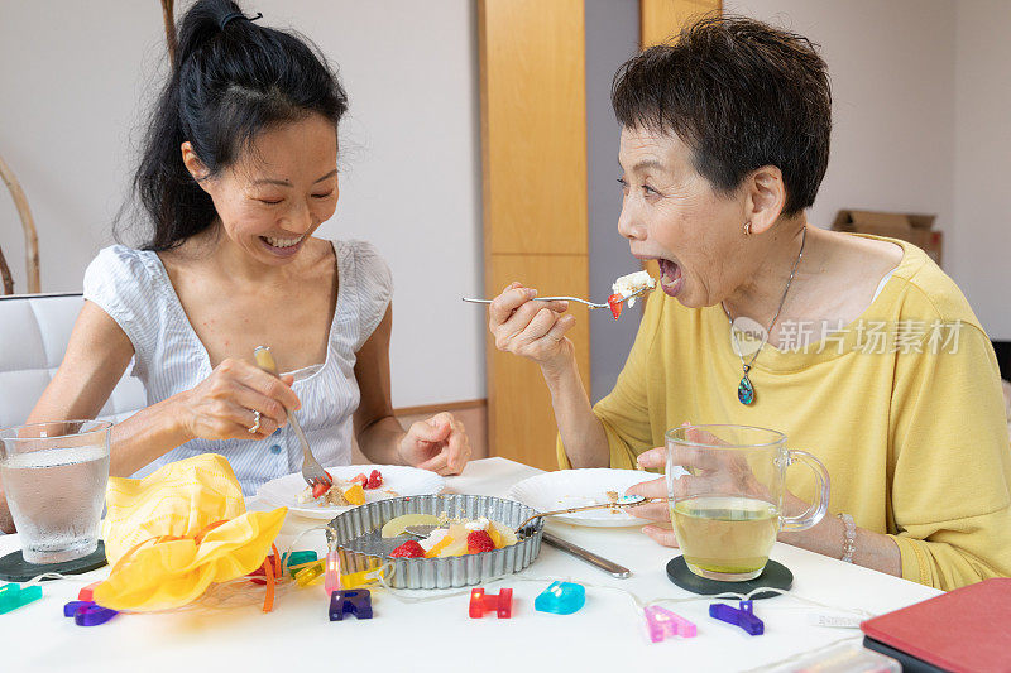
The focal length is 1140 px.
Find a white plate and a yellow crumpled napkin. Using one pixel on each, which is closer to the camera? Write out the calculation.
White plate: at (388, 490), depth ≈ 121.2 cm
Yellow crumpled napkin: at (186, 534), depth ≈ 89.9 cm
Compare the depths: 89.9 < 121.2
Closer: yellow crumpled napkin
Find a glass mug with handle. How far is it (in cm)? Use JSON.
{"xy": [733, 496], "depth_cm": 89.7}
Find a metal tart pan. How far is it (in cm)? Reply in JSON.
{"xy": [432, 571], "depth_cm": 89.3}
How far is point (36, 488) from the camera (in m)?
0.957
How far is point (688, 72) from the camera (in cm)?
120.4
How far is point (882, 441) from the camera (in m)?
1.185
